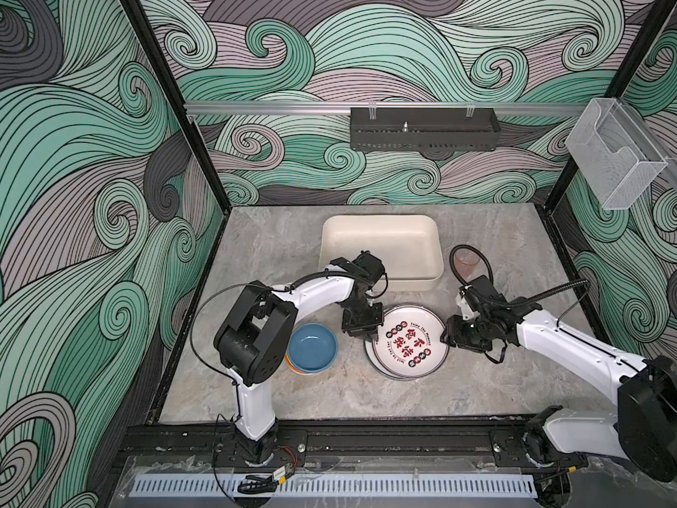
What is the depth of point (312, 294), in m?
0.567
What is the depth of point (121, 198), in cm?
77.2
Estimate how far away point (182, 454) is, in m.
0.742
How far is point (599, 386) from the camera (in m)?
0.479
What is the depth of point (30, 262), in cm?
56.2
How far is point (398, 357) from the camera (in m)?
0.861
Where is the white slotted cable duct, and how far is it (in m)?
(403, 484), 0.710 m
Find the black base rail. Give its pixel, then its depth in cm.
(151, 442), 76.2 cm
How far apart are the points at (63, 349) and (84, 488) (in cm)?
28.2
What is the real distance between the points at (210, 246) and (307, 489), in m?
0.810
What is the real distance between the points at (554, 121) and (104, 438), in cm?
139.4
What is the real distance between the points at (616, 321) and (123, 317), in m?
1.267
